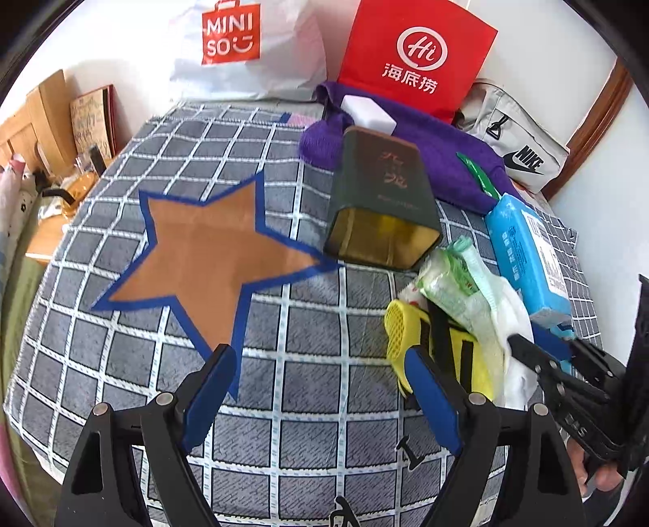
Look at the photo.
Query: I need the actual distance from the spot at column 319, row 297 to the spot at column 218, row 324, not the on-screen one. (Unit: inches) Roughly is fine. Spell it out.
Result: three inches
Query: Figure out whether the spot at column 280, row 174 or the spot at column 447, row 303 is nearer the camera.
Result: the spot at column 447, row 303
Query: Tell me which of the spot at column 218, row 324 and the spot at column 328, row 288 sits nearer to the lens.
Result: the spot at column 218, row 324
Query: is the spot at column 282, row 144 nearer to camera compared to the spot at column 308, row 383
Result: no
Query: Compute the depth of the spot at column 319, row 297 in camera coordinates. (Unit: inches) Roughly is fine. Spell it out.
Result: seven inches
